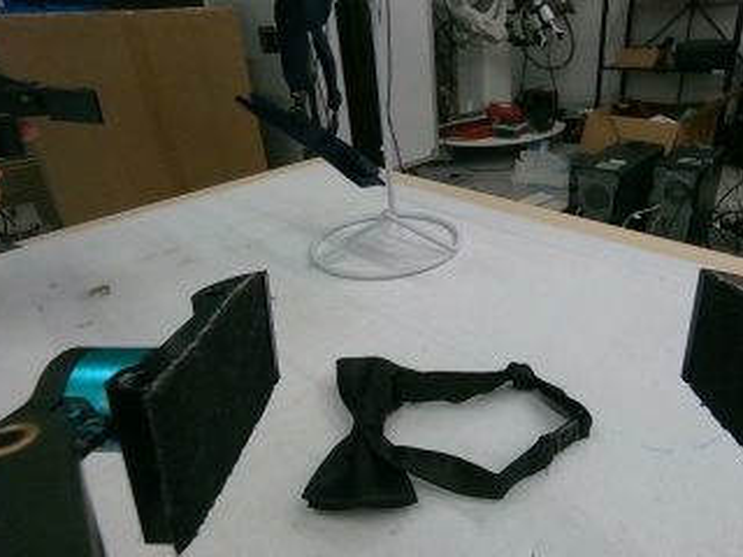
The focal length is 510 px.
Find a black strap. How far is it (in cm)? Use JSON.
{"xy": [361, 479], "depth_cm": 21.6}
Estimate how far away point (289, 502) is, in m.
0.224
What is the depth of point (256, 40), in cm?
225.6
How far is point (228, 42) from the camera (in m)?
1.955
